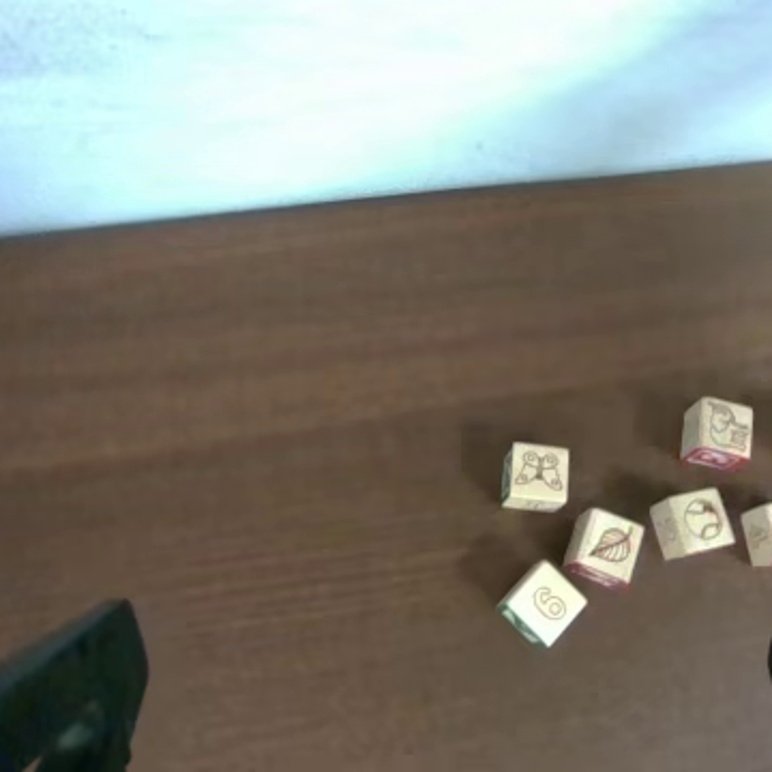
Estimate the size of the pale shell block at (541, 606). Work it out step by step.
Actual size ≈ 3.4 cm
Endpoints: (519, 630), (567, 581)
Size in the image = √((567 - 519)² + (630 - 581)²) = 69 px
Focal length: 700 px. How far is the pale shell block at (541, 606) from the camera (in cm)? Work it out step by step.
Depth = focal length × actual size / size in the image = 700 × 3.4 / 69 = 34.5 cm
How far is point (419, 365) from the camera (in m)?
0.42
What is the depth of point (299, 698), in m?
0.34
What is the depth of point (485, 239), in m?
0.46
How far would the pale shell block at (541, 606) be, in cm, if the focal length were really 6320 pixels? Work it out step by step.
Depth = focal length × actual size / size in the image = 6320 × 3.4 / 69 = 311.4 cm
